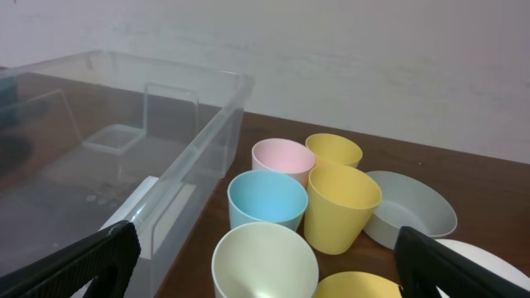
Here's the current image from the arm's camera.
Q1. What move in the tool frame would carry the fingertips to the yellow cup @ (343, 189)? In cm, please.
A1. Measured from the fingertips in gripper coordinates, the yellow cup @ (343, 189) lies 9.5 centimeters right, 10.8 centimeters down and 20.1 centimeters forward.

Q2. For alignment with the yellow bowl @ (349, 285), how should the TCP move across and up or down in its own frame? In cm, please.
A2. Move the gripper 7.4 centimeters right and 13.2 centimeters down.

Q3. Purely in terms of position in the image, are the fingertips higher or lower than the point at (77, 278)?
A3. The fingertips are higher in the image.

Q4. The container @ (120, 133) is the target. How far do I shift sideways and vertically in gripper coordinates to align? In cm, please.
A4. The sideways and vertical offset from the gripper's axis to the container @ (120, 133) is 25.0 centimeters left and 9.9 centimeters down.

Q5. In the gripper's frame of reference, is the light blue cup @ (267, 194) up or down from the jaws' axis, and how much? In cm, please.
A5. Go 9.9 centimeters down.

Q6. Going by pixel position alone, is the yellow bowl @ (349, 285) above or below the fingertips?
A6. In the shot, the yellow bowl @ (349, 285) is below the fingertips.

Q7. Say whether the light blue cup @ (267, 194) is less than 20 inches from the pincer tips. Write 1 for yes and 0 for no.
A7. 1

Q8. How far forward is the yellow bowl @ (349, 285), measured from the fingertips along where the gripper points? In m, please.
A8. I'd say 0.089 meters.

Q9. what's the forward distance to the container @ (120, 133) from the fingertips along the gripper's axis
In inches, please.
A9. Roughly 14.2 inches.

